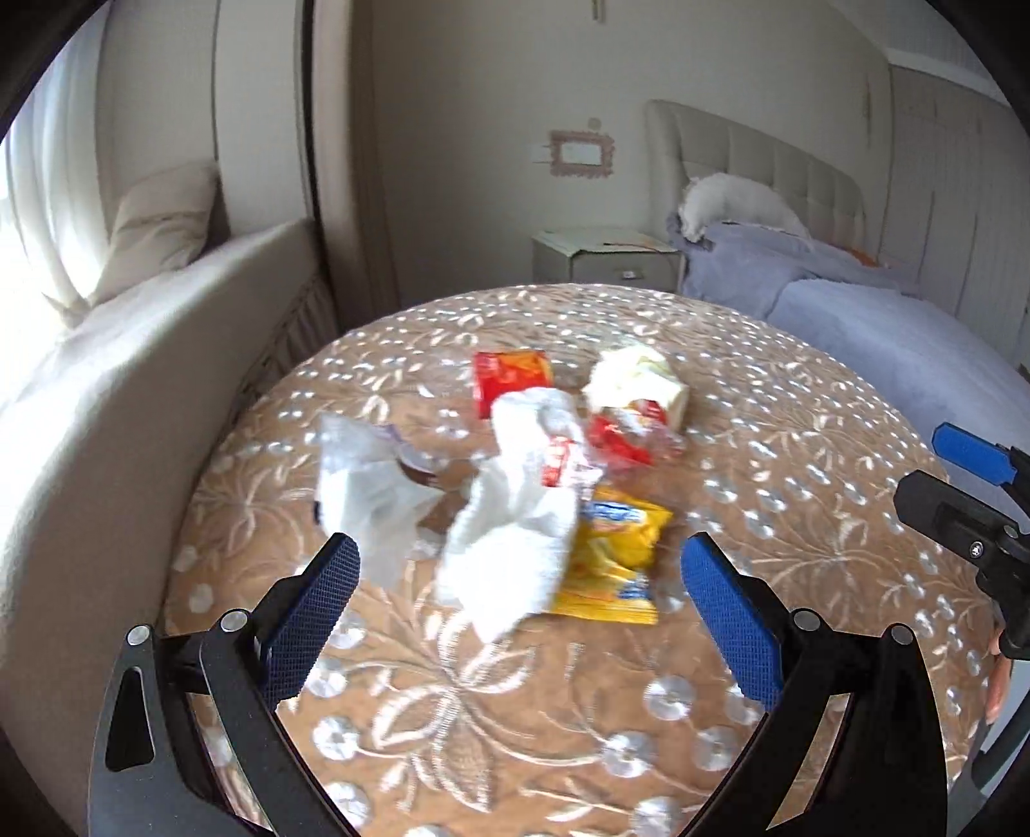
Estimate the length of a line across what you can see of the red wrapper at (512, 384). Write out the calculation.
Actual span: about 6.0 cm
Endpoints: (474, 386), (554, 382)
Span in pixels = sqrt((554 - 474)^2 + (386 - 382)^2) = 80 px
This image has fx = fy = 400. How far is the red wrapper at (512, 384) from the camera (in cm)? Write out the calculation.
Depth = focal length * actual span / span in pixels = 400 * 6.0 / 80 = 30.0 cm
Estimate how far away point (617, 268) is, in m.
1.23
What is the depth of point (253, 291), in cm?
46.3
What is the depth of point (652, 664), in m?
0.17
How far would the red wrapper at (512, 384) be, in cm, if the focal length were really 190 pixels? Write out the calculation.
Depth = focal length * actual span / span in pixels = 190 * 6.0 / 80 = 14.2 cm
